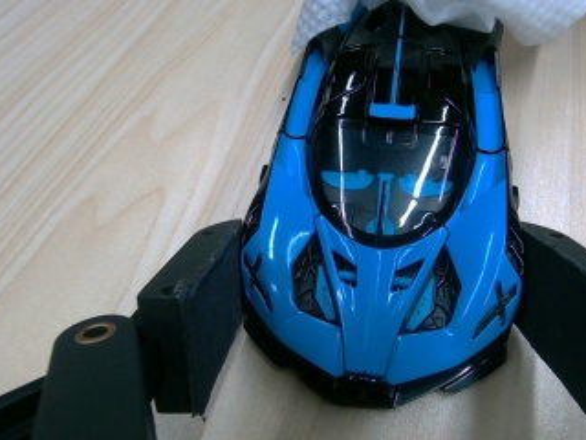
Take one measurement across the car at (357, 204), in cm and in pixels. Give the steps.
Physical size ≈ 6.0 cm
Edge pixels: (251, 204), (517, 204)
Size in the image = 517 - 251 = 266 px
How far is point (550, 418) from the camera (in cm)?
9.4
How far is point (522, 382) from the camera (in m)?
0.098
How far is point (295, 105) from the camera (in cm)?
10.4
